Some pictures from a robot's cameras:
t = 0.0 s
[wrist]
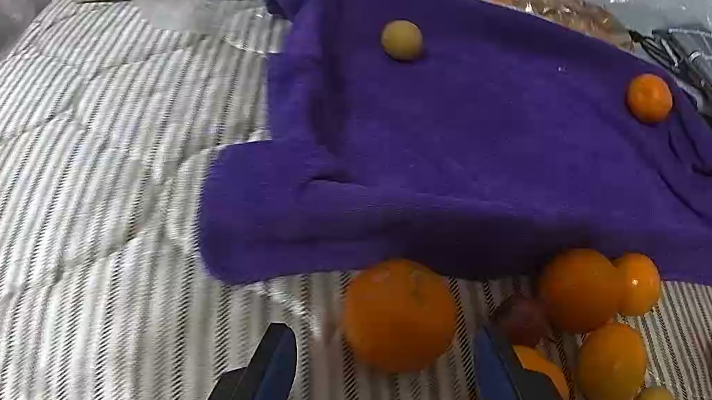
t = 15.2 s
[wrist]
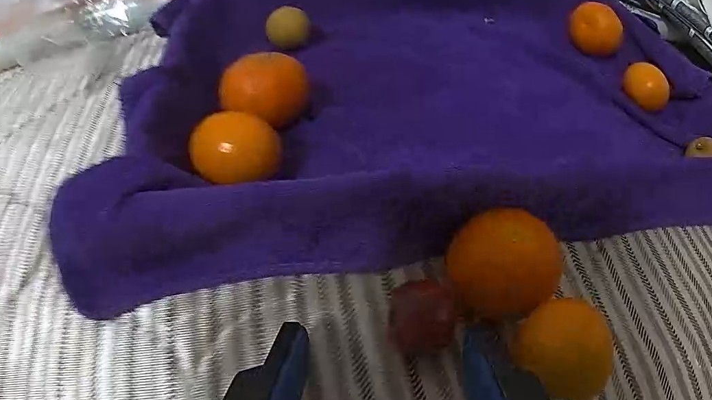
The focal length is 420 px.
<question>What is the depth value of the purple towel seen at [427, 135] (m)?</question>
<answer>Roughly 0.193 meters</answer>
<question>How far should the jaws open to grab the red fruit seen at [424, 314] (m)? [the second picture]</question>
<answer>Roughly 0.021 meters</answer>
